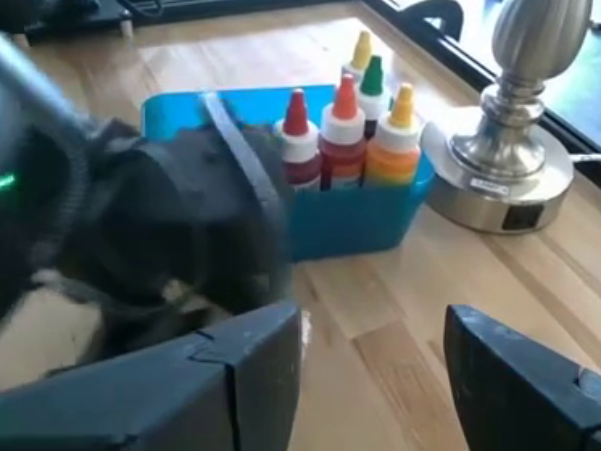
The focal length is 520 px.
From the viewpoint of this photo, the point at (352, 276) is 36.1cm away.
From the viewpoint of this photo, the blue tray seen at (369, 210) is 34.1cm away.
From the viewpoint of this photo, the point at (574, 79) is 231.1cm away.
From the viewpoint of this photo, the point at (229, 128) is 20.3cm away.
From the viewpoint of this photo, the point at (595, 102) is 218.0cm away.
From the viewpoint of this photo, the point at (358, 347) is 32.0cm away.
